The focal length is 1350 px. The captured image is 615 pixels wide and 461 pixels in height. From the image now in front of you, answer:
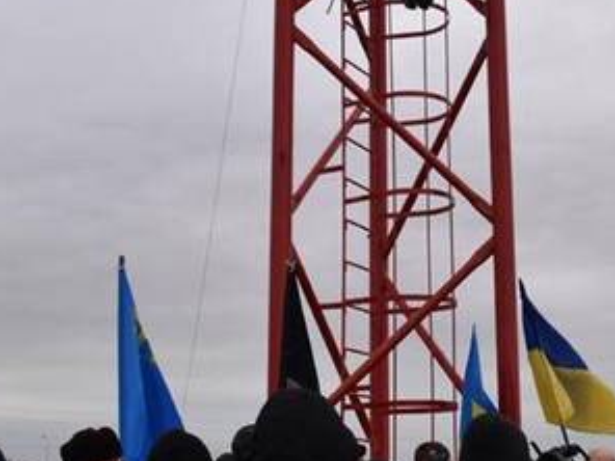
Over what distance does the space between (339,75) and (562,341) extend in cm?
257

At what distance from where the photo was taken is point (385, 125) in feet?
34.4

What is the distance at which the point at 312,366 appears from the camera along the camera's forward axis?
8912 mm

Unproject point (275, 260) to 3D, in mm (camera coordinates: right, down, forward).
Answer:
(-221, 206, 9435)

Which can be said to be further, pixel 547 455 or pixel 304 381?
pixel 304 381

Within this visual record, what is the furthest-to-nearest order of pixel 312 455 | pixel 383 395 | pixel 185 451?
pixel 383 395, pixel 185 451, pixel 312 455

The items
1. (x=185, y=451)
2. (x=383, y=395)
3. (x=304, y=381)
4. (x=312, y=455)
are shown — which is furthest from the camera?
(x=383, y=395)

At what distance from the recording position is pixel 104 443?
6420 mm

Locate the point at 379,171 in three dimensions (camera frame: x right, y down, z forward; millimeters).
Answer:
(578, -478, 10866)

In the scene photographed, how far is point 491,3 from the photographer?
32.9ft

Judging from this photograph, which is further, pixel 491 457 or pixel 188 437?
pixel 188 437

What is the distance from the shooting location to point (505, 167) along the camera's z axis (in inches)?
379

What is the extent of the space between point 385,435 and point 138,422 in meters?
2.21

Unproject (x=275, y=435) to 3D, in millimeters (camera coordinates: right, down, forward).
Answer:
(-96, 623, 4181)

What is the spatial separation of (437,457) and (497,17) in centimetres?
393

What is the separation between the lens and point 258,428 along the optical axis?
4.25m

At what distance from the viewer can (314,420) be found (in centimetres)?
422

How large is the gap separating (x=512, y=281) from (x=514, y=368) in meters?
0.60

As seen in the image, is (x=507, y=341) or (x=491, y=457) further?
(x=507, y=341)

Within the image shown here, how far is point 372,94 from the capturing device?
1093 cm

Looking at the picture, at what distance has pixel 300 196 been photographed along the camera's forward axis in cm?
989

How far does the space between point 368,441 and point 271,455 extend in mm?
6224

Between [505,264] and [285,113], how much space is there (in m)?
1.91
